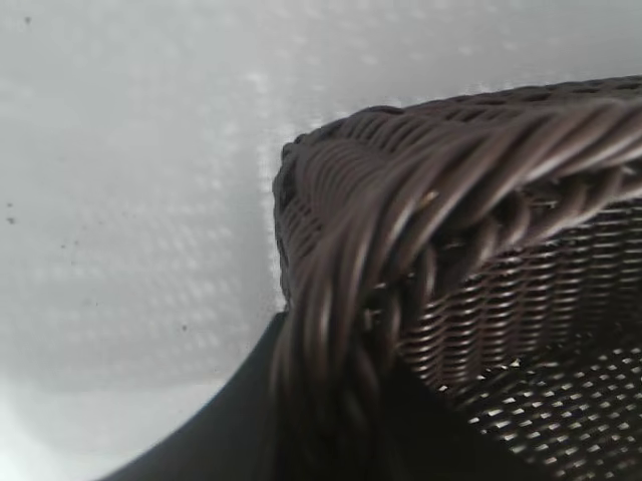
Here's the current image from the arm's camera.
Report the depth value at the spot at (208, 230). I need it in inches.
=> The spot at (208, 230) appears at a camera distance of 7.1 in.
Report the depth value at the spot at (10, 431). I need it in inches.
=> The spot at (10, 431) appears at a camera distance of 7.2 in.
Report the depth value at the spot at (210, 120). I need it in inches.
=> The spot at (210, 120) appears at a camera distance of 6.6 in.
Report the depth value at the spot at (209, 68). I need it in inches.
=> The spot at (209, 68) appears at a camera distance of 6.3 in.
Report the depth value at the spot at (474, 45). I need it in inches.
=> The spot at (474, 45) appears at a camera distance of 7.5 in.
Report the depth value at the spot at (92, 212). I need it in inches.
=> The spot at (92, 212) appears at a camera distance of 6.5 in.
